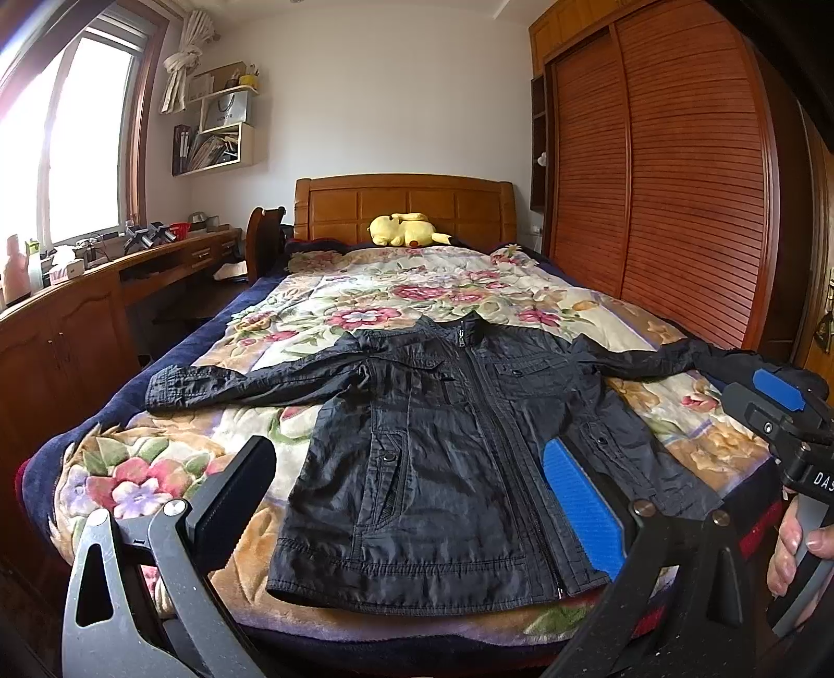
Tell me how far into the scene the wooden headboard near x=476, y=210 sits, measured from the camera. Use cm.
188.2 cm

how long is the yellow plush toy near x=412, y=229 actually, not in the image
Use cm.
37.4 cm

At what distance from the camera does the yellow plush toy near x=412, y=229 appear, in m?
1.730 m

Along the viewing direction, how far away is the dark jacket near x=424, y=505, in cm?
29.4 cm

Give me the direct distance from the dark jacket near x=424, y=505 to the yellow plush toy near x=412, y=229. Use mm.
1665 mm

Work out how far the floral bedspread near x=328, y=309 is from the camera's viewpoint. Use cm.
94.7 cm

